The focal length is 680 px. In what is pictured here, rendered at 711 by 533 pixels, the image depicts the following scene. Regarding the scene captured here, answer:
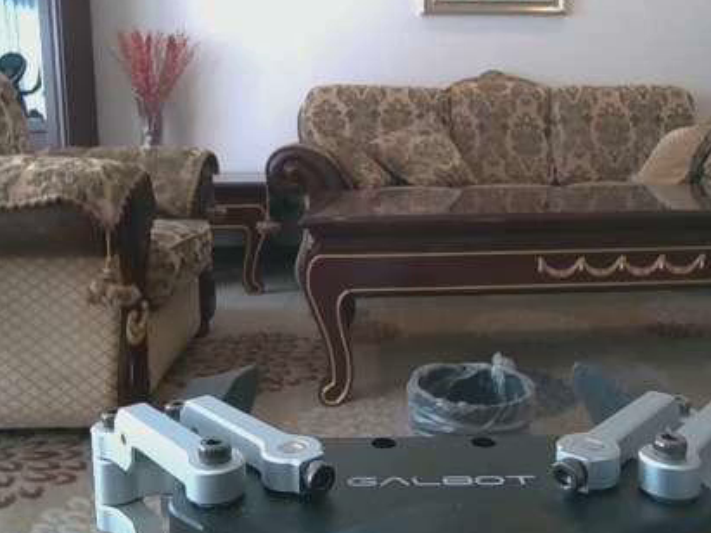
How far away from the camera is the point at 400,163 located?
10.490ft

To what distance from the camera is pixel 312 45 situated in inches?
143.91

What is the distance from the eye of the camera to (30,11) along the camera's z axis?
128.73 inches

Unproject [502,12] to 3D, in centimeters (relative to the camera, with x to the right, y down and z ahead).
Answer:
(80.6, -138.8, 361.9)

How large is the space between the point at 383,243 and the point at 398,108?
1827 millimetres

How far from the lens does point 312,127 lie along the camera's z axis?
11.175ft

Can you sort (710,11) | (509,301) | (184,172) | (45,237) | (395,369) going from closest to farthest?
(45,237), (395,369), (184,172), (509,301), (710,11)

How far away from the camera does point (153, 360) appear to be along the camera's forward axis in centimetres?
182.0

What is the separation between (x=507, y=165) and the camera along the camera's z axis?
11.262 ft

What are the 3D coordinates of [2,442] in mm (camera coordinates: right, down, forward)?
(-830, 412, 1662)

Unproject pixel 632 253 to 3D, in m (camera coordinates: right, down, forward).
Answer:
(0.731, -0.034, 1.768)

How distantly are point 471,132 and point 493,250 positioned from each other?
180.9 cm

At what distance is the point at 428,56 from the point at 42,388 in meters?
2.76

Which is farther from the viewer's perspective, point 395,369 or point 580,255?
point 395,369

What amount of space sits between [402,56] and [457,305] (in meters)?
1.58

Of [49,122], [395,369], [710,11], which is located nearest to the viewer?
[395,369]

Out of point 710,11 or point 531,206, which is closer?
point 531,206

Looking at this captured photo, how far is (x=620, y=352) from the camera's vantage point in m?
2.20

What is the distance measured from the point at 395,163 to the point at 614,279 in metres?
1.59

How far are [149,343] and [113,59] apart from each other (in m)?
2.43

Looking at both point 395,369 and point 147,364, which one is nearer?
point 147,364

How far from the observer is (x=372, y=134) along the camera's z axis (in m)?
3.40

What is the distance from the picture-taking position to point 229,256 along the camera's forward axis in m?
3.74
